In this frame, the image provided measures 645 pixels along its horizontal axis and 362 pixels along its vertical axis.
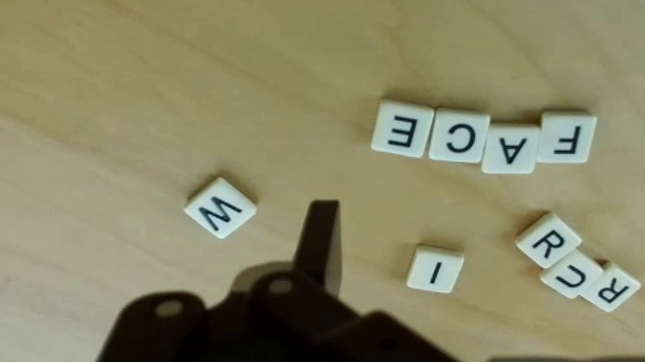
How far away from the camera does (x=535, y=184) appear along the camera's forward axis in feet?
0.738

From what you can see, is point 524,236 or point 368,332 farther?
point 524,236

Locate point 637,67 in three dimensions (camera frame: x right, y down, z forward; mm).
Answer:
(106, -38, 198)

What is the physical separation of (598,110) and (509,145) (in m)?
0.033

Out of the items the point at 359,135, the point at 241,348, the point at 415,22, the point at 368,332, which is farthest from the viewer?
the point at 359,135

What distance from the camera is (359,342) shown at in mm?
93

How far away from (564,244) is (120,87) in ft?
0.557

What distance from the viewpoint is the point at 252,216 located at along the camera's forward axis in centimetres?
23.6

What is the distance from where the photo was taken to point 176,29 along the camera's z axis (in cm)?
19.9

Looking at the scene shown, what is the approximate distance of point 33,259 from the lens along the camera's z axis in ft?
0.821

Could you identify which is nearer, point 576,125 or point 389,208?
point 576,125

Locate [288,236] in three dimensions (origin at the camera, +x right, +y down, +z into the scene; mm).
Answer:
(-12, 21, 241)

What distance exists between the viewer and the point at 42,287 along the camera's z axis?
25.7cm

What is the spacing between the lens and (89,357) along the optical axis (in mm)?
277

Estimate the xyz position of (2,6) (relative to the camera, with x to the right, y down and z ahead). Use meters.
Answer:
(-0.095, -0.053, 0.198)

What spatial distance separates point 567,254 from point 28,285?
20.8cm

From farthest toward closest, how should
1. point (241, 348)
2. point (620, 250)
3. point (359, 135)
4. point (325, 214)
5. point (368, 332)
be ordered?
point (620, 250)
point (359, 135)
point (325, 214)
point (241, 348)
point (368, 332)

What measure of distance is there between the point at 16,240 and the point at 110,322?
0.049 metres

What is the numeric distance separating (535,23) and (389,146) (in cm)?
6.3

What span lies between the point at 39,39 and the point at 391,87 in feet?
0.362

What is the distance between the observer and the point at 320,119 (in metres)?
0.213

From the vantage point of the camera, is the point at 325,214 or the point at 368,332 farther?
the point at 325,214

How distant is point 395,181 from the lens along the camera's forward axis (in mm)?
226
